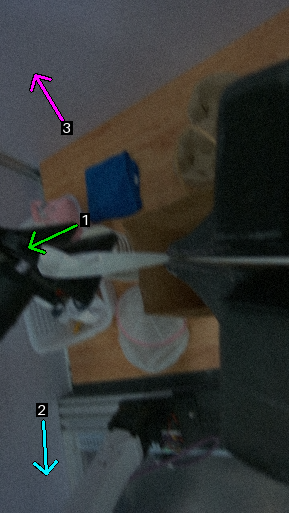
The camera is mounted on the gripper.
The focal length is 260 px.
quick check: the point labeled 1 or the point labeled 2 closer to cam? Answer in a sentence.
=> Of the point labeled 1 and the point labeled 2, the one in front from the camera's view is the point labeled 1.
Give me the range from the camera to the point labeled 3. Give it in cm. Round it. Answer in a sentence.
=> The distance between the camera and the point labeled 3 comes out to 57 centimetres.
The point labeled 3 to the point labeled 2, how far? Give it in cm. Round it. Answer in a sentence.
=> A string stretched from the point labeled 3 to the point labeled 2 would measure 97 centimetres.
